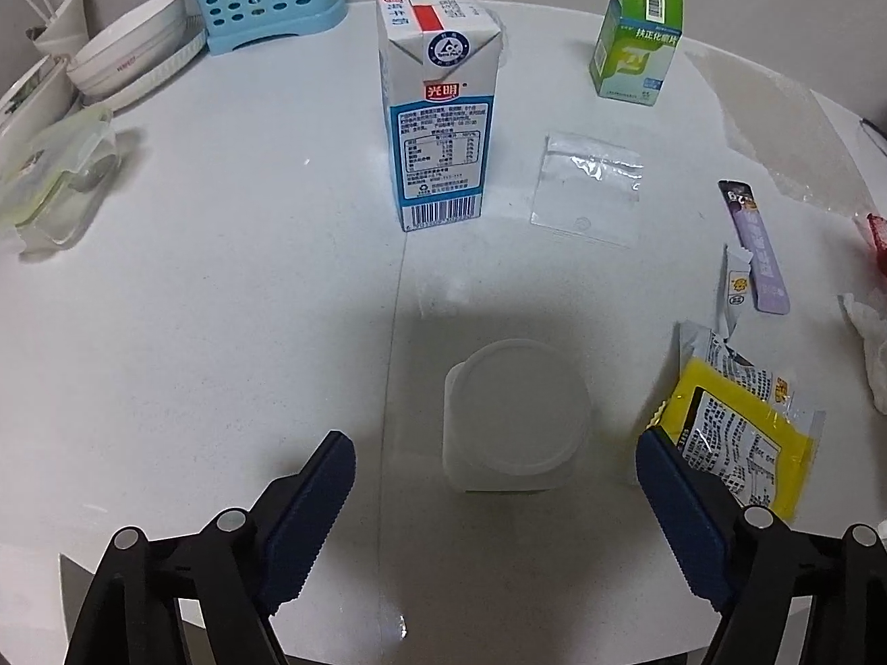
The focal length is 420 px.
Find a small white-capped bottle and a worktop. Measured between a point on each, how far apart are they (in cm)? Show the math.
Small white-capped bottle: pixel (516, 418), depth ~ 10.2 cm
Worktop: pixel (229, 293), depth ~ 18.1 cm
Difference in the image plane ~ 14.7 cm
Depth difference = 18.1 - 10.2 = 7.9 cm
Straight-line distance = sqrt(difference in the image plane**2 + depth difference**2) = sqrt(14.7**2 + 7.9**2) = 16.7 cm
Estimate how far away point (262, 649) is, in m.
0.038
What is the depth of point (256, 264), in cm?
19.0
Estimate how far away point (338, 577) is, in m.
0.135
